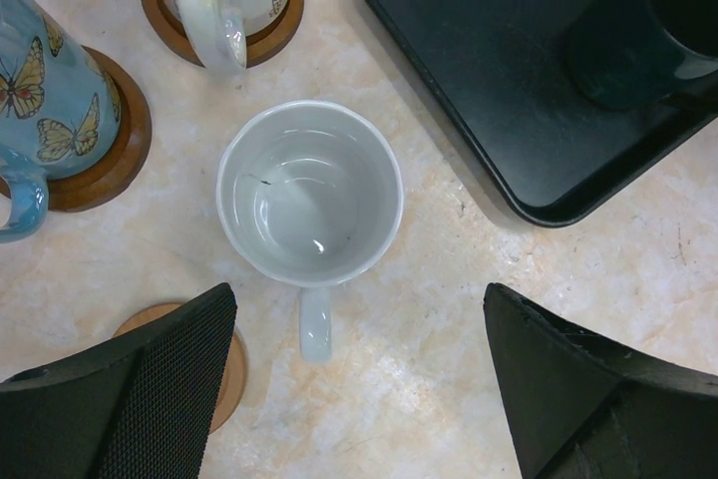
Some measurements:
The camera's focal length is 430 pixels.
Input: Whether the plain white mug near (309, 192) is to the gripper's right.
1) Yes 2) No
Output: 2
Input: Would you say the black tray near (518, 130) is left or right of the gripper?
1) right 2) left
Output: 1
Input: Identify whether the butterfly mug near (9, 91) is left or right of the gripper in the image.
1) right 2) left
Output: 2
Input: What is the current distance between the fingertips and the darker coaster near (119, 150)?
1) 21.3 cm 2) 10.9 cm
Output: 1
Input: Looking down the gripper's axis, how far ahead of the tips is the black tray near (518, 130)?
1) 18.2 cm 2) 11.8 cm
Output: 1
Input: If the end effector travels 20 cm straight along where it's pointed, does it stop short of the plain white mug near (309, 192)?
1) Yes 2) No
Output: 2
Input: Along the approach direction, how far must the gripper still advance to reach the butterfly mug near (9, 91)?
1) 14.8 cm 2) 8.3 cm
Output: 2
